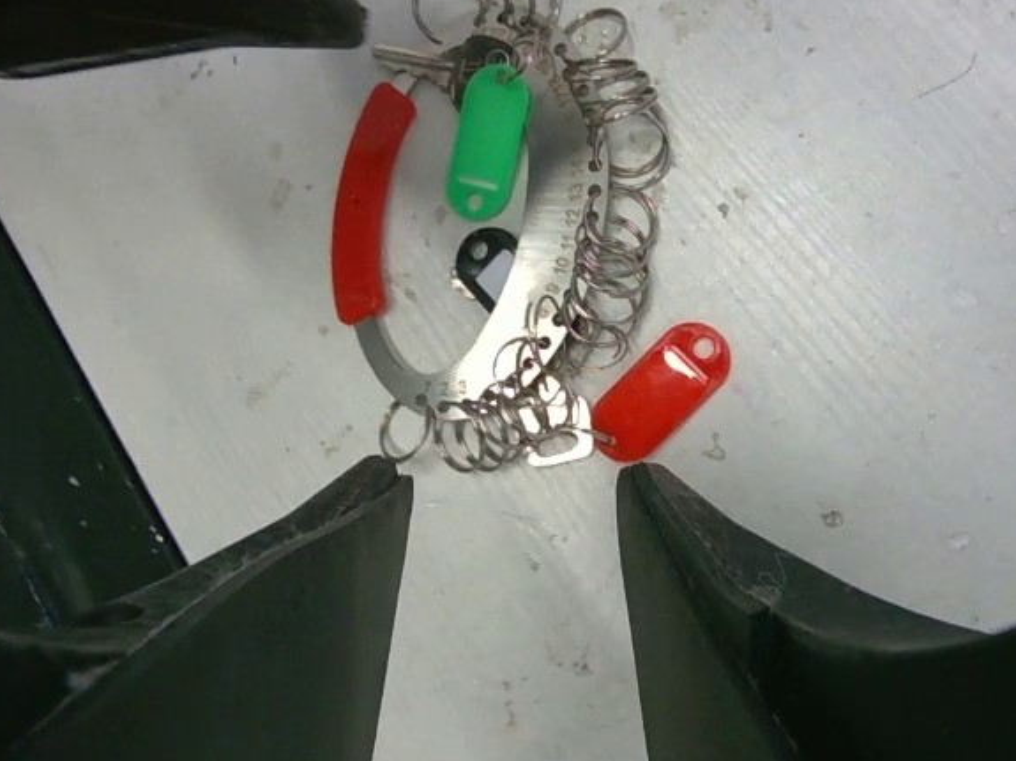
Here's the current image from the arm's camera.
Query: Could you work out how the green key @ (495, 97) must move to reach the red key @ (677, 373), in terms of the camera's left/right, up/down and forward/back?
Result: 5.4 centimeters right, 8.7 centimeters down and 1.5 centimeters back
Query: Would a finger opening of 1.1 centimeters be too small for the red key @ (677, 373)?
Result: yes
